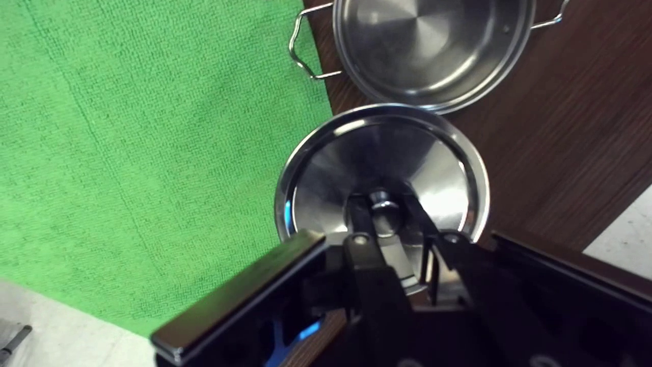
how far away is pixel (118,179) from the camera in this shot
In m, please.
0.245 metres.
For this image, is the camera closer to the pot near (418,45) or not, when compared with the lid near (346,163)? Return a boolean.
False
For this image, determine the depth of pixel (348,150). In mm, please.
171 millimetres.
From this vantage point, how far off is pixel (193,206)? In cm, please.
25.3 centimetres.
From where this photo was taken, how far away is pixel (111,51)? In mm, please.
216 millimetres.
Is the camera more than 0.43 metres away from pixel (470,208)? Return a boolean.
False
